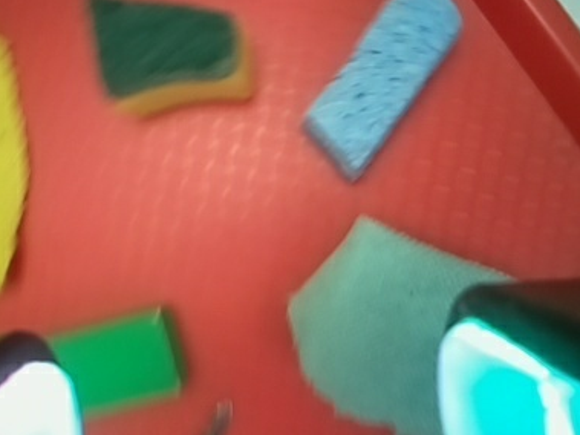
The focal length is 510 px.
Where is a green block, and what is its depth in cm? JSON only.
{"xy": [121, 362], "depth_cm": 17.9}
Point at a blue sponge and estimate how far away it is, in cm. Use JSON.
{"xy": [413, 32], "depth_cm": 17.4}
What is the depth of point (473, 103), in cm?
18.8
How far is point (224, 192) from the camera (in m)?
0.191
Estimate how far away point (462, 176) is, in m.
0.187
